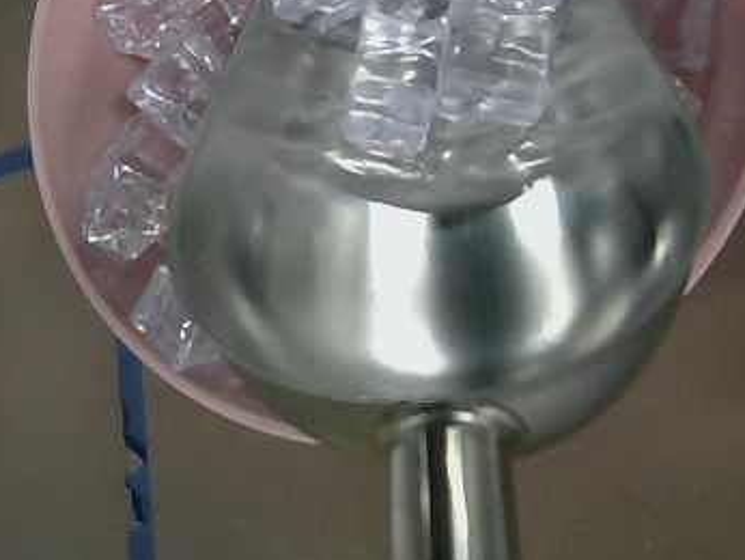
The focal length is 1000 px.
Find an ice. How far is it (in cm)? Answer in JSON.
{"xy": [130, 184], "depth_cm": 29.5}
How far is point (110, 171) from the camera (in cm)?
29.8
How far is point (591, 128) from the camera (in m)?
0.163
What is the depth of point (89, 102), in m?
0.307
